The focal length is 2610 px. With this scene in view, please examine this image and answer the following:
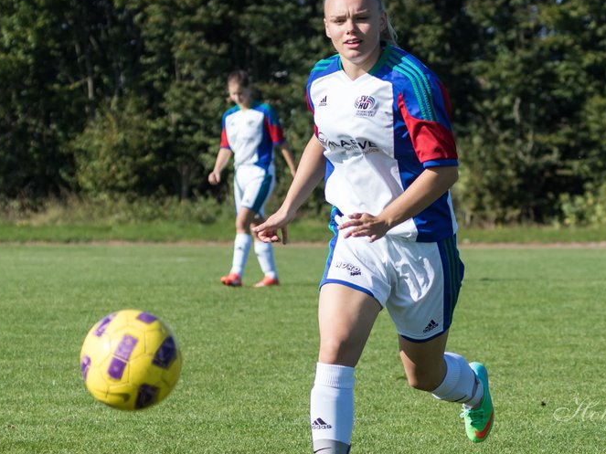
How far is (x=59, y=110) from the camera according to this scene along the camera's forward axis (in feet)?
231

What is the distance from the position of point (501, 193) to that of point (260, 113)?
30.2 metres

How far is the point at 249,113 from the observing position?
102ft

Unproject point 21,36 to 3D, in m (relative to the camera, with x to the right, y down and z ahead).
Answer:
(-7.38, -5.01, 68.58)

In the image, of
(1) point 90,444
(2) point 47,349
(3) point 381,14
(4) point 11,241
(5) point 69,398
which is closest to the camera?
(3) point 381,14

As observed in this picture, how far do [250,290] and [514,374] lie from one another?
12.4 metres

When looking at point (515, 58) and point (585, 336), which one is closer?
point (585, 336)

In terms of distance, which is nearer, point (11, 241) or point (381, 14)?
point (381, 14)

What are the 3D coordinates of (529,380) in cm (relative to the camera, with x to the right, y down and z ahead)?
(146, 99, 1683)

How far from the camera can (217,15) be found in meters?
66.7

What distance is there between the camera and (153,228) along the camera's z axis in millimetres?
58174

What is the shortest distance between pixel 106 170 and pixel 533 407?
169ft

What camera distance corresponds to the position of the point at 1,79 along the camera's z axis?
68343 millimetres

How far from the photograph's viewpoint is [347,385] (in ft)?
33.3

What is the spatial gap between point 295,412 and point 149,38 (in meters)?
54.8

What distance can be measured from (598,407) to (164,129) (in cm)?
5283

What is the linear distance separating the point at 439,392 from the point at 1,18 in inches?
2287

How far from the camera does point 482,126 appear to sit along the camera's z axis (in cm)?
6288

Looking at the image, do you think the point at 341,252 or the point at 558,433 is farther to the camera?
the point at 558,433

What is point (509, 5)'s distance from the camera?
6310 cm

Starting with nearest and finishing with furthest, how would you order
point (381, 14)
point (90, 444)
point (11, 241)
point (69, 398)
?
point (381, 14)
point (90, 444)
point (69, 398)
point (11, 241)

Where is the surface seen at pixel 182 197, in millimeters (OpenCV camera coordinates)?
(-3099, -751, 67169)

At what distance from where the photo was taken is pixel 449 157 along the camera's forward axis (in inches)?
399
